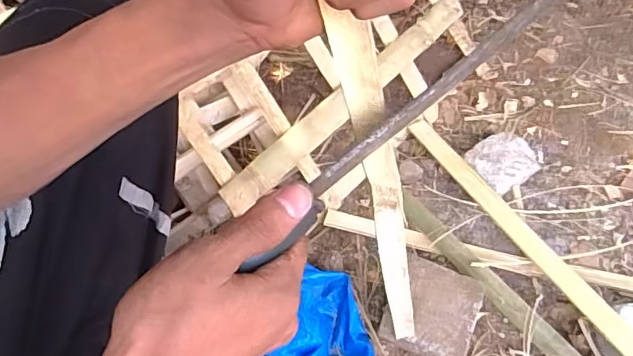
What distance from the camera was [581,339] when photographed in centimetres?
61.3

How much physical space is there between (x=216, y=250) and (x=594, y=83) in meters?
0.778

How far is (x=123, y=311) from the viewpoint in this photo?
9.26 inches

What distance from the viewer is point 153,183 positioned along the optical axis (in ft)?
1.407

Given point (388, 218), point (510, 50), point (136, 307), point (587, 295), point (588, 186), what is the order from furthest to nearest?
point (510, 50)
point (588, 186)
point (587, 295)
point (388, 218)
point (136, 307)

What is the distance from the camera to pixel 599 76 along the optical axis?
0.824 metres

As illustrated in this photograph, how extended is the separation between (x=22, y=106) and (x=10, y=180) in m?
0.043

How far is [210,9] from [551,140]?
0.665 meters

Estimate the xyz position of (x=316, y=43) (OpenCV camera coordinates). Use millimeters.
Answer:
(0, -185, 699)

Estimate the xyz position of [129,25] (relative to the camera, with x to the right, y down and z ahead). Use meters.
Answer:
(-0.090, -0.073, 0.241)

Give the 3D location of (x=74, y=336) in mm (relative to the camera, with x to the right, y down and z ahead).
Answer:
(-187, 123, 386)

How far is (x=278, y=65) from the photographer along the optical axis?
855mm

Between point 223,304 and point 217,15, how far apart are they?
13.4 cm

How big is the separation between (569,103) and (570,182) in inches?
5.65

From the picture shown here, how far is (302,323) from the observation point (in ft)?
1.795

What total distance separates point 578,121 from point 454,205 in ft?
0.790

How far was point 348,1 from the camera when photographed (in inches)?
8.31

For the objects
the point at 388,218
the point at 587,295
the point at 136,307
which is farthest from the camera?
the point at 587,295

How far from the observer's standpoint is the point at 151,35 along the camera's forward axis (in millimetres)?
242

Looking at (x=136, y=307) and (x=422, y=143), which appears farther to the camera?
(x=422, y=143)

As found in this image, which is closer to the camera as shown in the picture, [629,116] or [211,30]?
[211,30]

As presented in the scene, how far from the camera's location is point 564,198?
0.716 meters

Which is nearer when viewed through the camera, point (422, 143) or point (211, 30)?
point (211, 30)
